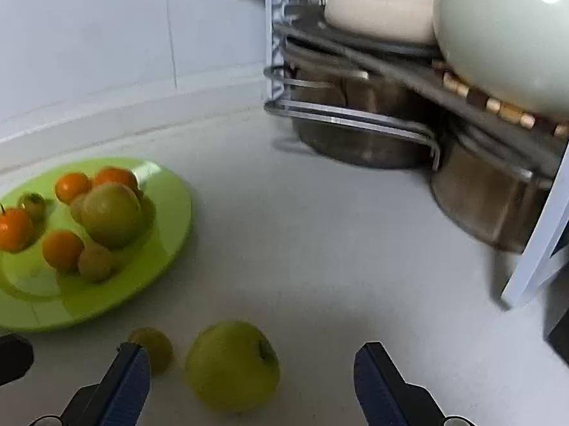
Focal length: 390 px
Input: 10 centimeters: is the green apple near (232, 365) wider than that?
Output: No.
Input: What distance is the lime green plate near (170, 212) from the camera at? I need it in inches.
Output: 12.5
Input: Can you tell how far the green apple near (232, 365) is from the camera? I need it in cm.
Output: 18.2
